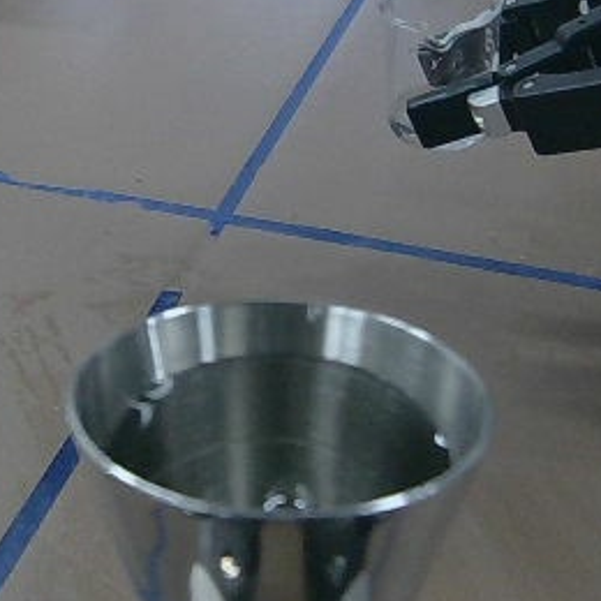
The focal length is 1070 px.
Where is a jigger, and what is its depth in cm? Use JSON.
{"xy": [283, 451], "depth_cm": 20.1}
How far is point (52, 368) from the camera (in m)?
0.477
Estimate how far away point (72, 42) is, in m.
0.789
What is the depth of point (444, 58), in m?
0.449
